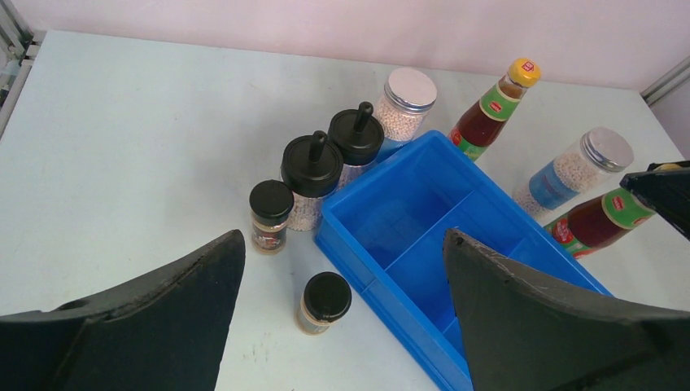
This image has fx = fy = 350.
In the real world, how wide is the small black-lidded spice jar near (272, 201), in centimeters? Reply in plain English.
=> Side to side, the width of the small black-lidded spice jar near (272, 201) is about 3.3 centimeters.
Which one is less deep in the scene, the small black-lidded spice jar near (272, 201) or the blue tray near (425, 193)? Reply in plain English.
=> In this photo, of the small black-lidded spice jar near (272, 201) and the blue tray near (425, 193), the one closer to the camera is the small black-lidded spice jar.
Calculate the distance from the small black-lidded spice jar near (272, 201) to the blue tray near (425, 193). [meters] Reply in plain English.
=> The blue tray near (425, 193) lies at a distance from the small black-lidded spice jar near (272, 201) of about 0.244 meters.
